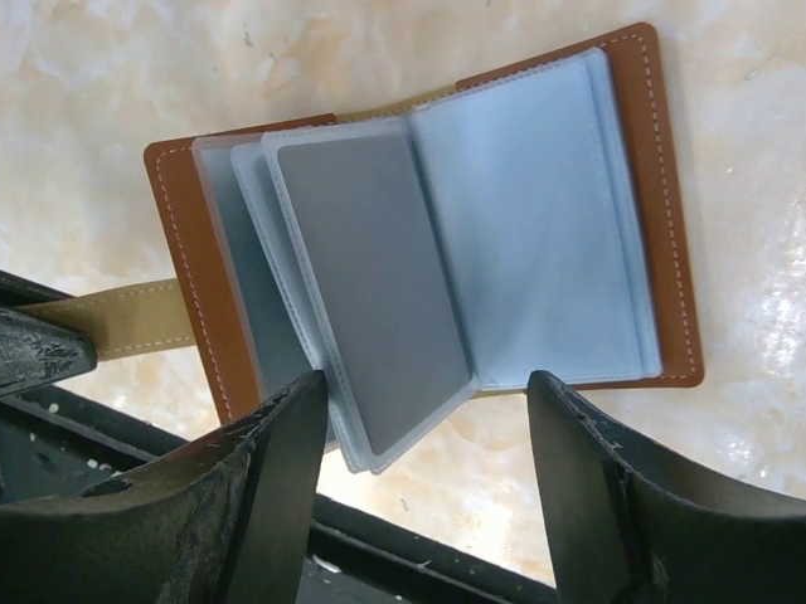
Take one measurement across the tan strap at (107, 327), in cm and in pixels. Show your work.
Real size ≈ 1.9 cm
Endpoints: (101, 293), (113, 357)
Size in the image = √((113 − 101)² + (357 − 293)²) = 65 px
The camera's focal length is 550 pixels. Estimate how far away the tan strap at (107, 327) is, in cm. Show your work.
Depth = focal length × real size / size in the image = 550 × 1.9 / 65 = 16.1 cm
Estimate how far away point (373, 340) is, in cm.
15.1
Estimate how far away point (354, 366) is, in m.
0.14
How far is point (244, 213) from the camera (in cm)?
13.9
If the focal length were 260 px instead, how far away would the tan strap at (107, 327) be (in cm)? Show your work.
Depth = focal length × real size / size in the image = 260 × 1.9 / 65 = 7.6 cm
